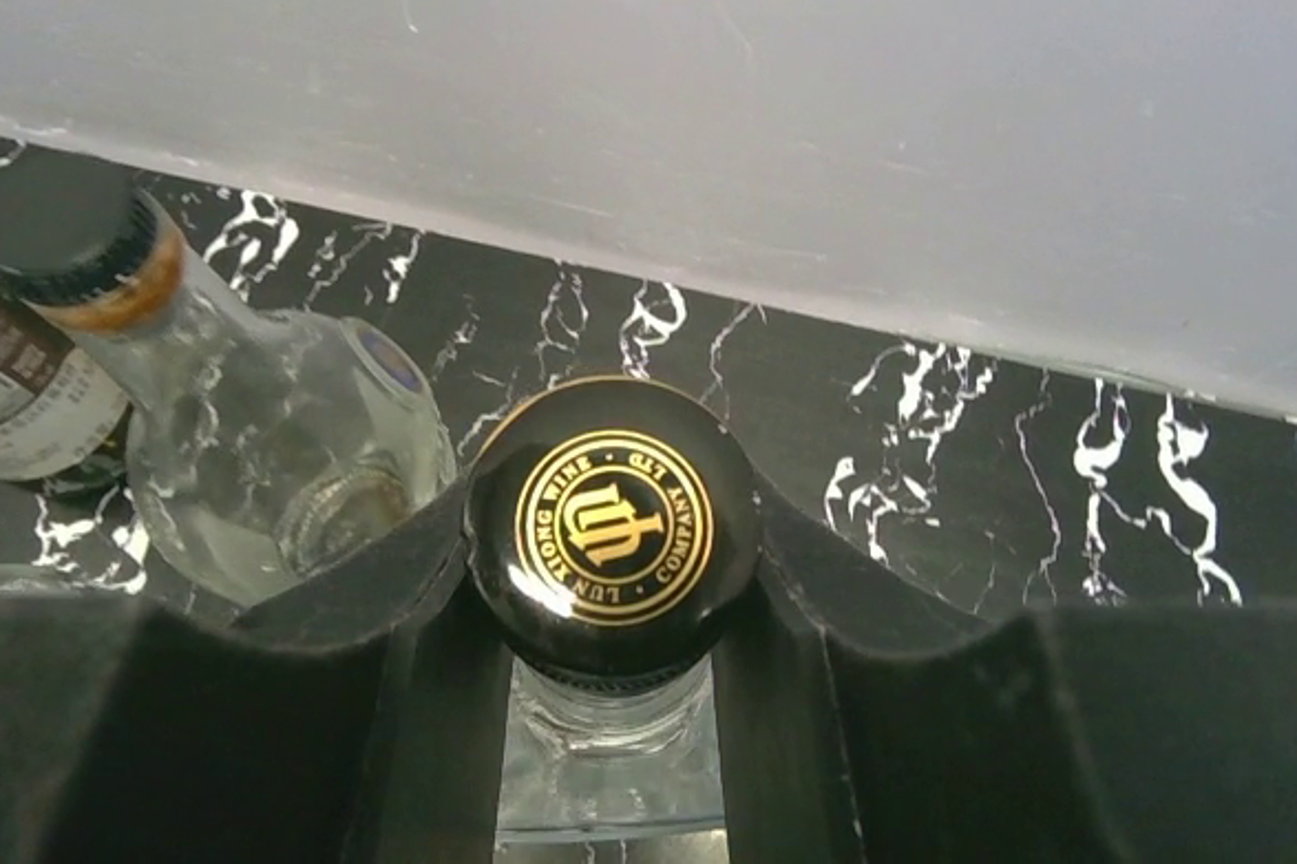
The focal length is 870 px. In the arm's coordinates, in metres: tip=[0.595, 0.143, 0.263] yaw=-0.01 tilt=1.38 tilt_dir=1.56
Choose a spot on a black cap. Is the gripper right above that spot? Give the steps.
Black cap: at (610, 500)
Going straight down, the gripper lands at: (616, 674)
Error right in the image ~ -0.001 m
Error up in the image ~ -0.026 m, after correcting for the viewing angle (in raw pixels, the point is above the landing spot)
Image right, in the arm's axes = (cos(yaw), sin(yaw)) = (cos(-0.01), sin(-0.01)) = (1.000, -0.010)
Image up, in the arm's axes = (-sin(yaw), cos(yaw)) = (0.010, 1.000)
Move = error right * image right + error up * image up = -0.001 * (1.000, -0.010) + (-0.026) * (0.010, 1.000) = (-0.001, -0.026) m
Target = tip + move = (0.595, 0.143) + (-0.001, -0.026) = (0.594, 0.117) m
Length of the move = sqrt((-0.001)**2 + (-0.026)**2) = 0.026 m
Lined up (within 0.02 m)? 0.026 >= 0.02, so no
